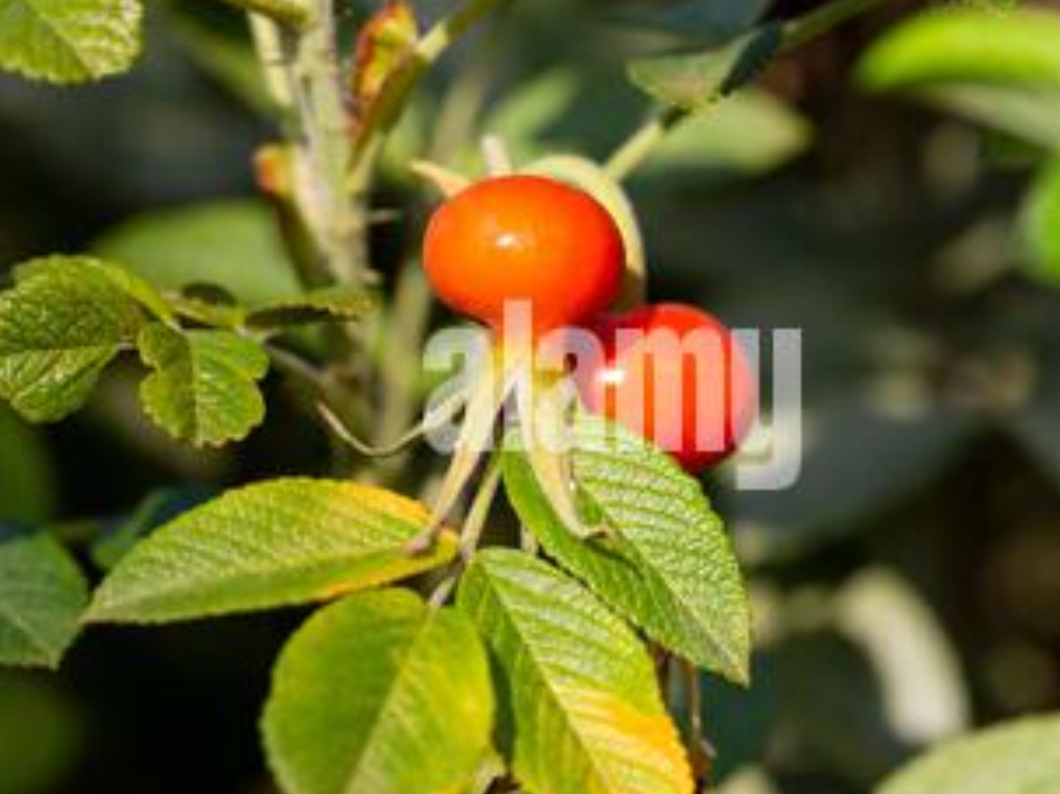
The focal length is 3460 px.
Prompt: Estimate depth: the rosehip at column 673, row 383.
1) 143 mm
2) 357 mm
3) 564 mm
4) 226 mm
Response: 4)

